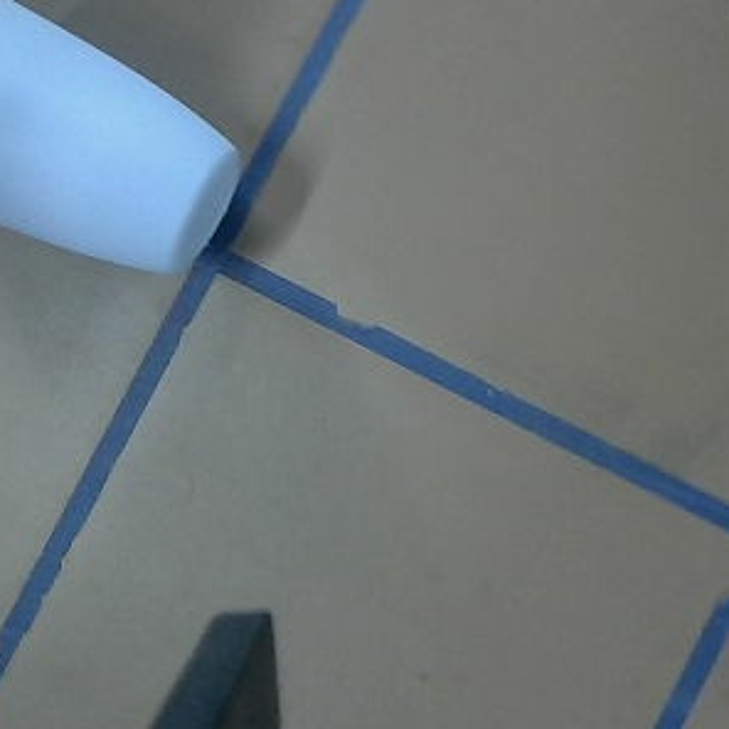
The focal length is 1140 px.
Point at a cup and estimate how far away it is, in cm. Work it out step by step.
Location: (11, 119)
Endpoints: (16, 231), (104, 54)
Apparent size = sqrt((104 - 16)^2 + (231 - 54)^2) = 198 px
Physical size ≈ 7.4 cm
Depth = focal length * physical size / apparent size = 1140 * 7.4 / 198 = 42.6 cm
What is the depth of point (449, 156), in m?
0.465
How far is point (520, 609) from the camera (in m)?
0.457
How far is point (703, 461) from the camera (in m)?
0.457
